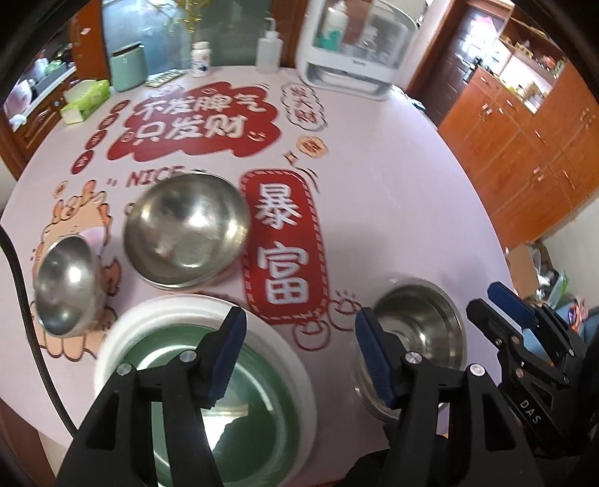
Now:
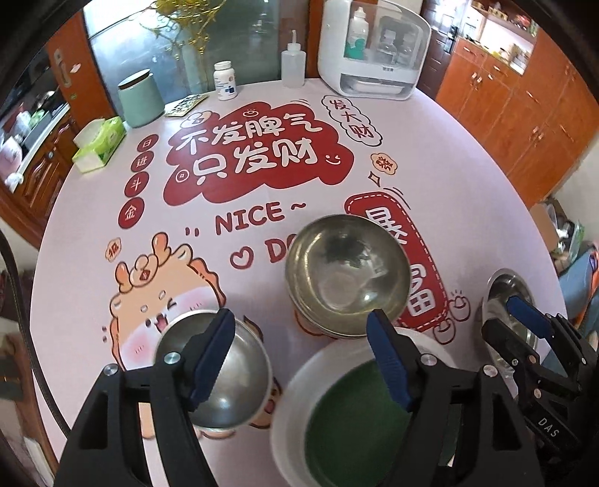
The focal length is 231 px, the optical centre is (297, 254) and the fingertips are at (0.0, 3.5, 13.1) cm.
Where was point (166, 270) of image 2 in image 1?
[83, 210]
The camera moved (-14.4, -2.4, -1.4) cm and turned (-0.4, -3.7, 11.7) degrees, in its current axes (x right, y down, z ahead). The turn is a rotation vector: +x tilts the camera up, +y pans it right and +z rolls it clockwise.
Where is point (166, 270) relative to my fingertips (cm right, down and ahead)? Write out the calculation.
In image 1: (83, 210)
Lens distortion: too large to triangulate
Estimated depth ≈ 26.2 cm
Right of the camera ≈ -17.0 cm
Down from the camera ≈ 2.1 cm
From the fingertips = (right, down, depth) - fingertips = (-17.0, 2.1, 26.2) - (0.0, 3.5, 13.1) = (-17.0, -1.4, 13.1) cm
Between the fingers? no
